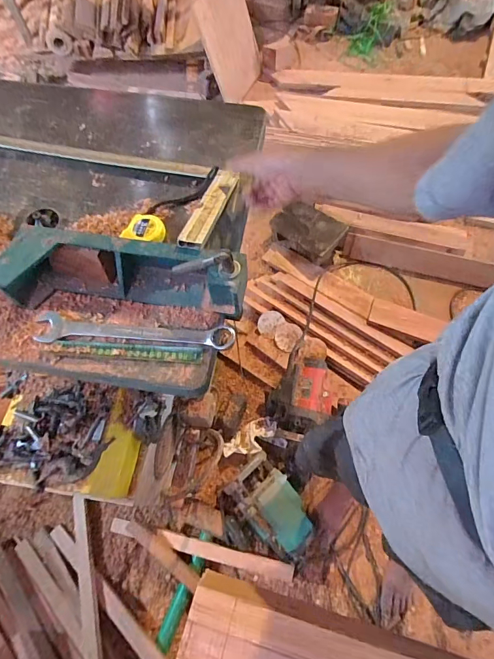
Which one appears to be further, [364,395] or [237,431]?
[237,431]

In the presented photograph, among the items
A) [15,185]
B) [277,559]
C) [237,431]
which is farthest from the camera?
[237,431]

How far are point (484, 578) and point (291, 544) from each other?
0.834 metres

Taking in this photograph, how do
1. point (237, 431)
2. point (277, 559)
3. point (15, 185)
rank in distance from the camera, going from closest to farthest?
1. point (15, 185)
2. point (277, 559)
3. point (237, 431)

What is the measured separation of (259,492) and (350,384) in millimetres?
451

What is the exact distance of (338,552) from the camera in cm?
115.5

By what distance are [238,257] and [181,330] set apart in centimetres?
13.0

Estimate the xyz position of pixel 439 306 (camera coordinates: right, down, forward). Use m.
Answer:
(0.744, -0.092, 1.462)

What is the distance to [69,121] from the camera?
71.4cm

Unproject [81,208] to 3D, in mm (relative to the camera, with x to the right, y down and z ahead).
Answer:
(-275, -203, 639)

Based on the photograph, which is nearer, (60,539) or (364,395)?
(364,395)

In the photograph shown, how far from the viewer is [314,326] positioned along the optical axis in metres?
1.369

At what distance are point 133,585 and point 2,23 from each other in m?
2.721

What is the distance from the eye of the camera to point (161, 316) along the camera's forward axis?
0.555m

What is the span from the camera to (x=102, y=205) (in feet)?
2.099

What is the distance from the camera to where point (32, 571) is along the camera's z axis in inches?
44.43

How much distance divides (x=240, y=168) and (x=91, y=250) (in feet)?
0.798

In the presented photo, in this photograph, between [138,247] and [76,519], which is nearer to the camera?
[138,247]

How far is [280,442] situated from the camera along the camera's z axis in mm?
1261

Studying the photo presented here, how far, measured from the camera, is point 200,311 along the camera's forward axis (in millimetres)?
549

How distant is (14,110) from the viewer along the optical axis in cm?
72.3

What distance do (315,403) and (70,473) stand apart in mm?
713

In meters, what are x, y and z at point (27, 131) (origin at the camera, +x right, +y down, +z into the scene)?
(-0.402, -0.366, 0.700)
